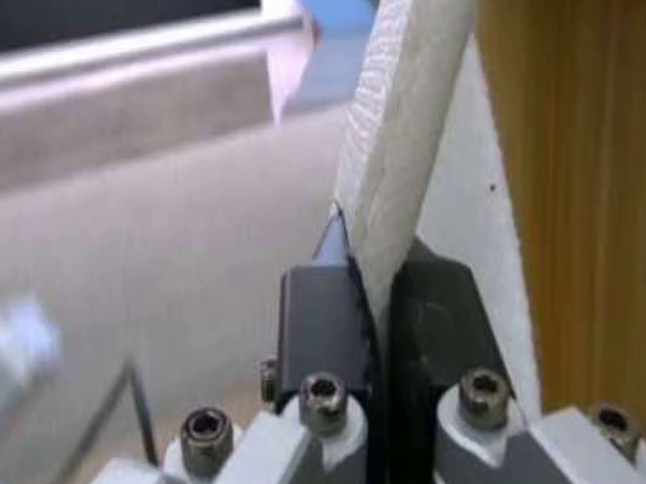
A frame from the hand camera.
Q: What distance separates the surface at (606, 366) from the camera?
A: 85.8 cm.
Q: Figure out the depth difference between the surface at (644, 334) and the closer surface at (560, 93)
A: 15.3 cm.
Q: depth of the surface at (624, 396) relative to the surface at (525, 34), how much more
A: 19.0 cm.
Q: Depth of the surface at (601, 19) from the viewer?
A: 73.7 cm.
Q: From this vantage point, how far off is the surface at (632, 38)?
A: 76.6 cm.
Q: How far is the surface at (632, 38) located from the surface at (606, 366)?
A: 34.7 cm.
